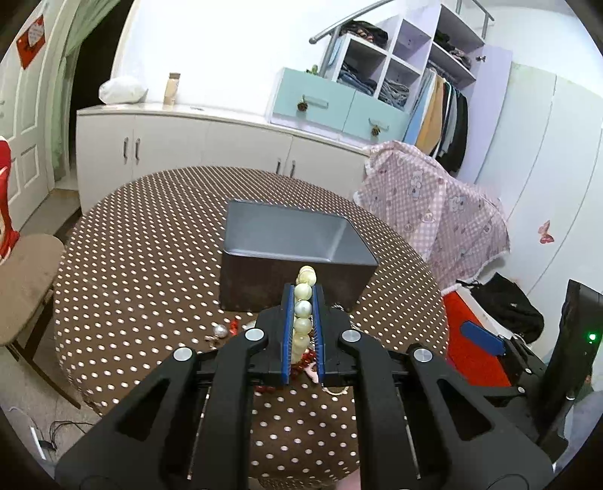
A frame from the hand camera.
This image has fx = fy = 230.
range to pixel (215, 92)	1.132 m
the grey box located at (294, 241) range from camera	0.201 m
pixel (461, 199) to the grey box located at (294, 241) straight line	0.885 m
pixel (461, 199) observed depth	0.784 m
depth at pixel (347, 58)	1.150 m
